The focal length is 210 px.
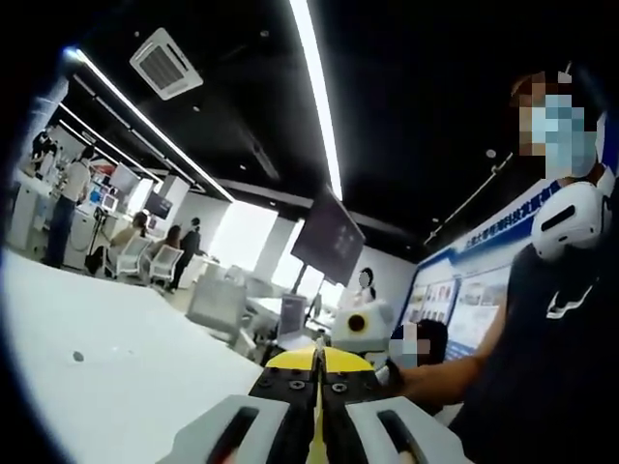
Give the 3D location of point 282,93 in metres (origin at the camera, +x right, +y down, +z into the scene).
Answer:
(-0.428, -1.839, 1.810)

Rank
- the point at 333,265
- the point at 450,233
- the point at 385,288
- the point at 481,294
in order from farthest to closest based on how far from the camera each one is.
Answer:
the point at 385,288 > the point at 450,233 > the point at 481,294 > the point at 333,265

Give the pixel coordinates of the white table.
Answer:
[116,367]

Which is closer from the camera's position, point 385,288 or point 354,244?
point 354,244

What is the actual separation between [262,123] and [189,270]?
10.355 feet

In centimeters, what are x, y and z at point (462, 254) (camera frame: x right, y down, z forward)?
(191.0, 3.4, 225.4)

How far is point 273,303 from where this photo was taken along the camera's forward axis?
261.6cm

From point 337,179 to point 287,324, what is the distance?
2.047m

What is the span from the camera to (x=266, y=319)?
217.1cm

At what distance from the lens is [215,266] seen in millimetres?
4032

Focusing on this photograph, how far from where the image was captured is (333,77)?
142.6 centimetres

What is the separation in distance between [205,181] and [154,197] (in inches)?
113.76

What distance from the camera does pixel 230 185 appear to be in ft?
15.234

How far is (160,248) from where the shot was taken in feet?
7.373

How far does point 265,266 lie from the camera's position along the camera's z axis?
503.2 centimetres

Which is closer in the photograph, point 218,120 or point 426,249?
point 218,120

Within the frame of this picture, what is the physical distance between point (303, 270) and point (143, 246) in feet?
7.313

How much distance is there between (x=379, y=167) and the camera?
2.586 m
